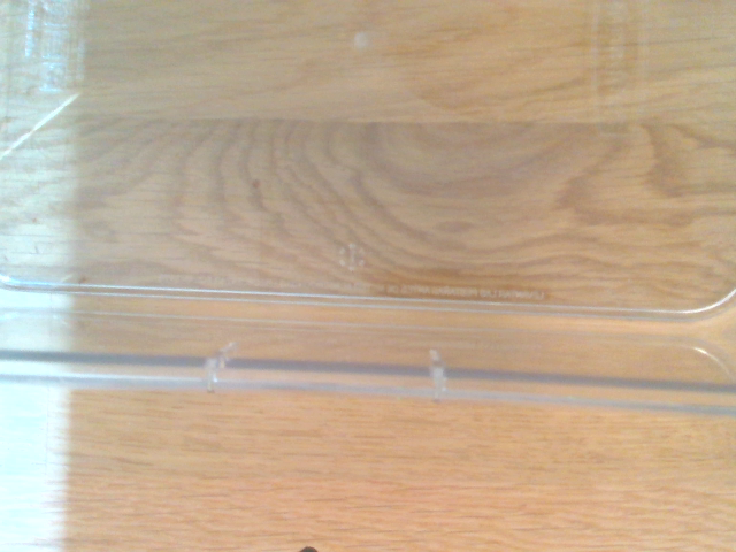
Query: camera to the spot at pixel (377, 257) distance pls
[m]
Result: 0.198m
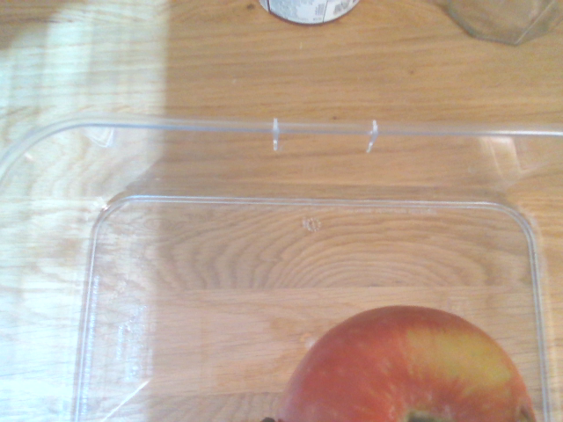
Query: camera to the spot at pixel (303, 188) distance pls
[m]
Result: 0.262m
